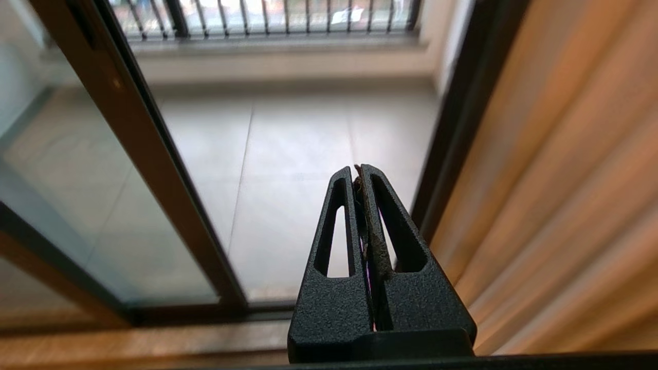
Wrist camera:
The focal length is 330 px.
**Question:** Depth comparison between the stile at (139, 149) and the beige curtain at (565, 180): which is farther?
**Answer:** The stile is more distant.

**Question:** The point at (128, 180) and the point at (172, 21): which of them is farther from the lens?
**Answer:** Farther: the point at (172, 21)

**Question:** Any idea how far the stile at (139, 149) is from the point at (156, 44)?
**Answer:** The distance is about 1.741 meters.

